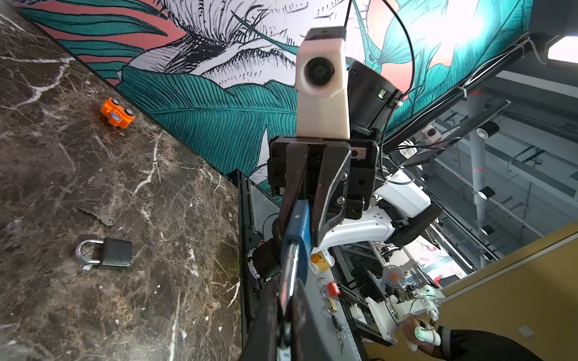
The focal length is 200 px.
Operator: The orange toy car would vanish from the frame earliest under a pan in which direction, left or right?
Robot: right
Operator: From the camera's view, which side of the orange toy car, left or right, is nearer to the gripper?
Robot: right
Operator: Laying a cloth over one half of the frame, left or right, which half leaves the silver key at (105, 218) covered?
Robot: left
